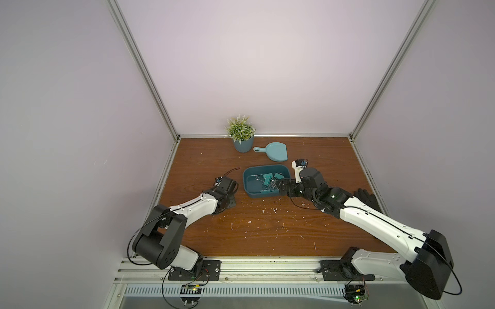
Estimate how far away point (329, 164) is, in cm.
109.7
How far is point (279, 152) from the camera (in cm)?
114.7
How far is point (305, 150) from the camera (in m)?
1.163
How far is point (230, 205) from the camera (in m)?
0.837
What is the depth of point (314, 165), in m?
1.087
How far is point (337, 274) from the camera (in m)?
0.732
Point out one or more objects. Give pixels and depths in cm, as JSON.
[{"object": "potted green plant", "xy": [239, 128], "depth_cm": 102.9}]
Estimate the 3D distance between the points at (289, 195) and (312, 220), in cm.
28.2
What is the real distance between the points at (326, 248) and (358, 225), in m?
0.356
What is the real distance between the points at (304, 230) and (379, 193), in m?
0.503
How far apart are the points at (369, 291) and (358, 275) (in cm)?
13.3
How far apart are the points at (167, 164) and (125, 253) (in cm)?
78.3
